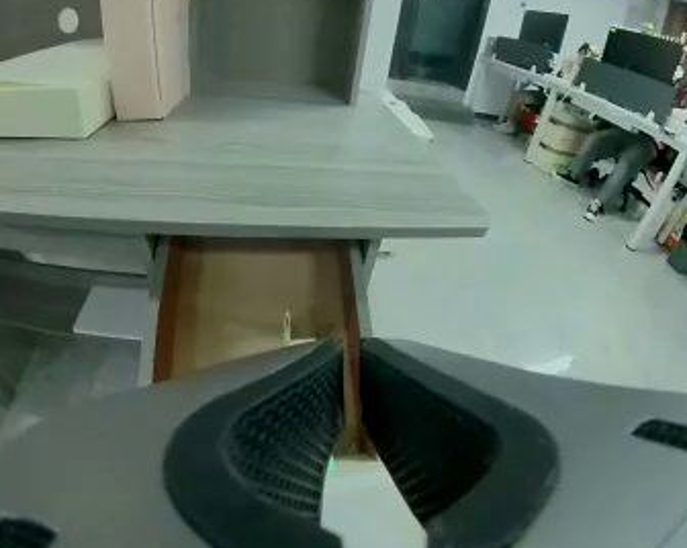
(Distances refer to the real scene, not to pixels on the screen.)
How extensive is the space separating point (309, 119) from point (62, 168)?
0.956 ft

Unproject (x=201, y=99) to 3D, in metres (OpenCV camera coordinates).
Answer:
(-0.215, -0.249, 0.382)

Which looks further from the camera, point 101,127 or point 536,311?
point 536,311

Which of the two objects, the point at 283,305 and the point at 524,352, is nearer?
the point at 283,305

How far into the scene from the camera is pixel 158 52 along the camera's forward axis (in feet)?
0.85

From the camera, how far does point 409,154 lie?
33.5 cm

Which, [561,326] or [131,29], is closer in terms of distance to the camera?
[131,29]

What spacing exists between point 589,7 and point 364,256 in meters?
4.80

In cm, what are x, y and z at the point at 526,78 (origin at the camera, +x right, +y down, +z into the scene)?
(176.7, -175.4, 226.1)

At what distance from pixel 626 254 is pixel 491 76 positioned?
2508 millimetres

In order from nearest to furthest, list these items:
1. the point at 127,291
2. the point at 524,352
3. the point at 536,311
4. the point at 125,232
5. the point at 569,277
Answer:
the point at 125,232 → the point at 127,291 → the point at 524,352 → the point at 536,311 → the point at 569,277

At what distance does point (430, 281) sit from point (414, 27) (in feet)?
9.59

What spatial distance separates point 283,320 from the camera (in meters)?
0.33

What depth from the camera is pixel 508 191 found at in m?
1.95

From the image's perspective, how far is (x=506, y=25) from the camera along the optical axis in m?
2.48

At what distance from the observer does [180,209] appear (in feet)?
0.67

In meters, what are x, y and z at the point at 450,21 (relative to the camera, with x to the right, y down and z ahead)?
(1.191, -2.650, 2.488)

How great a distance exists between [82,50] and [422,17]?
3386 millimetres

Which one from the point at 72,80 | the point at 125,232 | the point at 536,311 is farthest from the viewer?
the point at 536,311

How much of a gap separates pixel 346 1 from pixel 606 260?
1.93 metres

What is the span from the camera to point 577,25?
2451 millimetres

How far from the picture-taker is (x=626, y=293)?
131.5 cm

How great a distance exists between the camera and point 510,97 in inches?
118.02
